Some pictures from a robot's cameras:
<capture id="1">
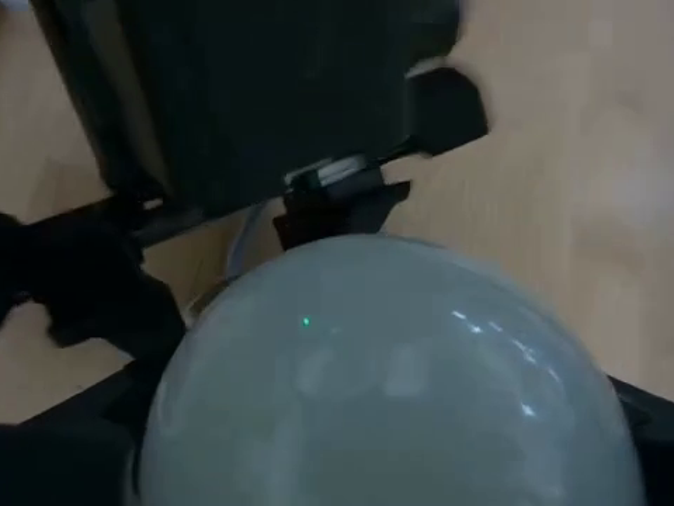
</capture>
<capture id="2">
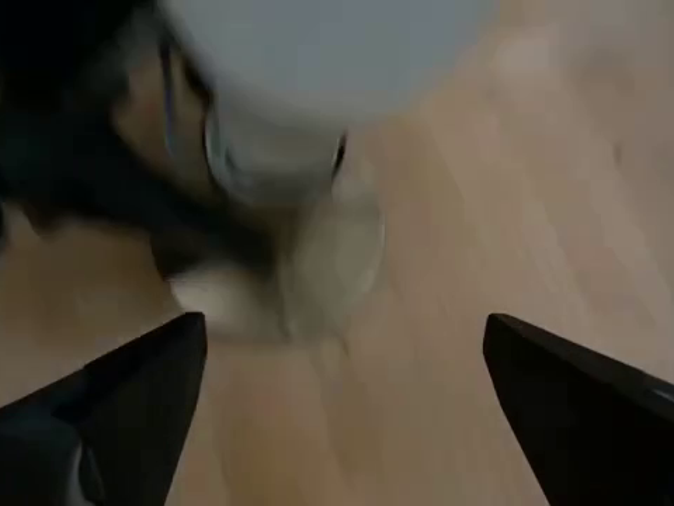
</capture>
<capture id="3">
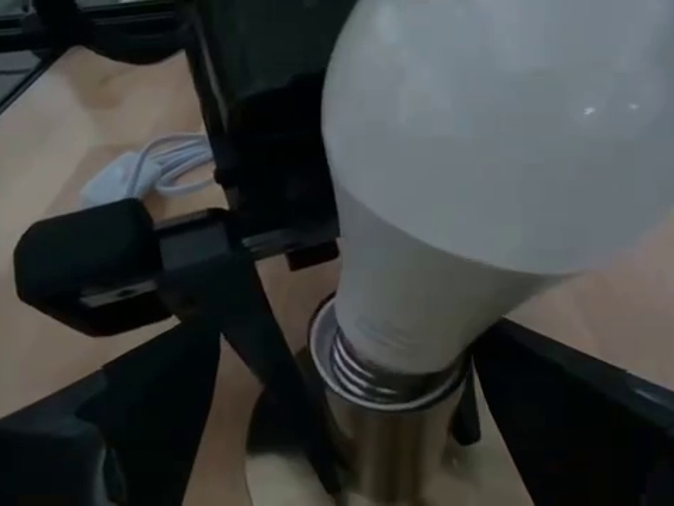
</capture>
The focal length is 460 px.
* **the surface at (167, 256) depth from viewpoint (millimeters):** 147
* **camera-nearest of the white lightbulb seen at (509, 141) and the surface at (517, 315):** white lightbulb seen at (509, 141)
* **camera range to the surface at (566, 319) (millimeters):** 215
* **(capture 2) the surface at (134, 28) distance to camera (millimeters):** 133
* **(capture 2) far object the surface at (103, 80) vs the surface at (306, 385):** surface at (306, 385)
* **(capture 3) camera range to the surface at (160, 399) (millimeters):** 73
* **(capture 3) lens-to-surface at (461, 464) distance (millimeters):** 169
